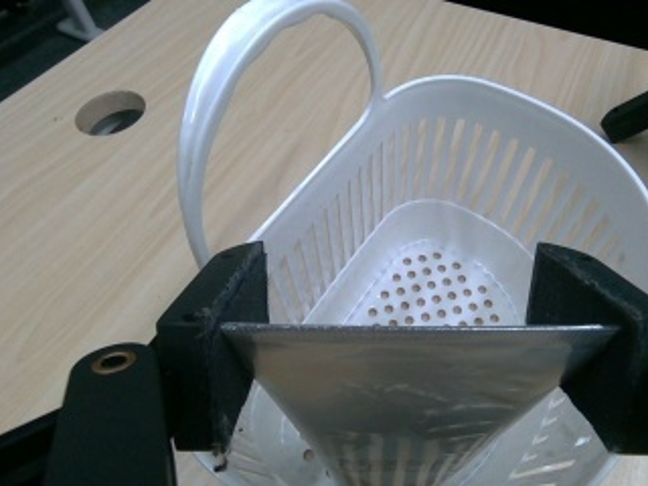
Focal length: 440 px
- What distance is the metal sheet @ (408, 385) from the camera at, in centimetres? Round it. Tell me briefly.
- The distance between the lens and the metal sheet @ (408, 385) is 7 centimetres.
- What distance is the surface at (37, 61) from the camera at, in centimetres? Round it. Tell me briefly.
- The distance between the lens and the surface at (37, 61) is 153 centimetres.
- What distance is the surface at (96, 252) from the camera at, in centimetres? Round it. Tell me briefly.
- The distance between the lens and the surface at (96, 252) is 26 centimetres.
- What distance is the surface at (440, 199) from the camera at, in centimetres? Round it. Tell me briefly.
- The distance between the lens and the surface at (440, 199) is 22 centimetres.
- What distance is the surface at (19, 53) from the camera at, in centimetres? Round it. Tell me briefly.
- The distance between the lens and the surface at (19, 53) is 157 centimetres.
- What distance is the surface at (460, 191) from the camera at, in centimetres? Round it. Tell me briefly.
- The distance between the lens and the surface at (460, 191) is 21 centimetres.
